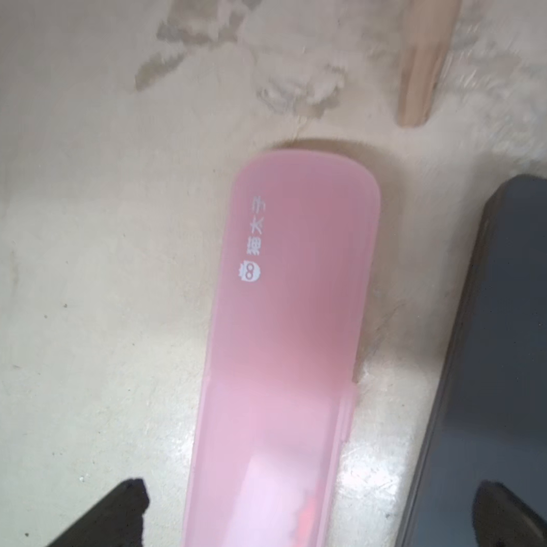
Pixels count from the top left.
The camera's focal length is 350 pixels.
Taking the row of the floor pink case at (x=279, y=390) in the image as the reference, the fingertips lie below it.
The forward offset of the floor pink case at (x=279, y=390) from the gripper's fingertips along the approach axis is 3.1 in.
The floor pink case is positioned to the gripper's left.
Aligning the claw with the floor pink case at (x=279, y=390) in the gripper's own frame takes 0.7 in left and 1.1 in down.
